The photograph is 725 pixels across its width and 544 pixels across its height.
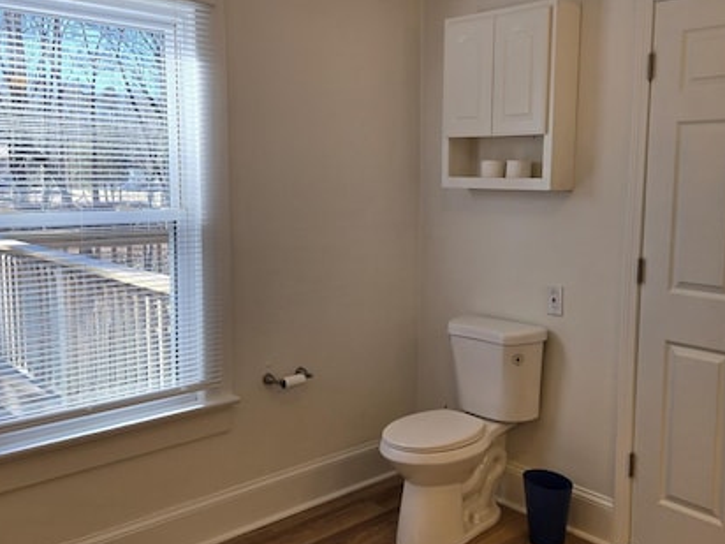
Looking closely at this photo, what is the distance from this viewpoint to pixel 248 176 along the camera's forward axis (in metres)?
2.86

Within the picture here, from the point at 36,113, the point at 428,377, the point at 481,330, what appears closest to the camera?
the point at 36,113

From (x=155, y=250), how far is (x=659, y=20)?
1.95 m

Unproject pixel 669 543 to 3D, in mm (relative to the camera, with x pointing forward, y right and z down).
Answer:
(2574, 1125, 994)

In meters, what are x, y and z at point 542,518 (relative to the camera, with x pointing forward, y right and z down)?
(2.74, 0.69, 0.94)

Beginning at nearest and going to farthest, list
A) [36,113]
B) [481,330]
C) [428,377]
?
[36,113], [481,330], [428,377]

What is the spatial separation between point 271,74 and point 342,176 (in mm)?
525

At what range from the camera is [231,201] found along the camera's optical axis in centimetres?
282

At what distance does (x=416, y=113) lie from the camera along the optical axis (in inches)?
134

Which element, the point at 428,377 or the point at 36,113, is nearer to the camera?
the point at 36,113

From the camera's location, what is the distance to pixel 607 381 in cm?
272

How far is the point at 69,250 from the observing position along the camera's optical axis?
8.10 ft

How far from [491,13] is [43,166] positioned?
1.71m

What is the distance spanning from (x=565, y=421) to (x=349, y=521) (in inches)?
38.6

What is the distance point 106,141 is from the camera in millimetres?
2513

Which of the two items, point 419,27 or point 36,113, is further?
point 419,27

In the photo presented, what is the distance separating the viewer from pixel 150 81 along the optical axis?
2.58 metres

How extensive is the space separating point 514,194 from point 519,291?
1.34ft

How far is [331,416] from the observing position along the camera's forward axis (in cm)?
324

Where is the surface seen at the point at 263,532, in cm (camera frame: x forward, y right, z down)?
(296, -39, 104)

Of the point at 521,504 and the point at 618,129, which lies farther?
the point at 521,504

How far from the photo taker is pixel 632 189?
2561 millimetres

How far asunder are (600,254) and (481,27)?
102cm
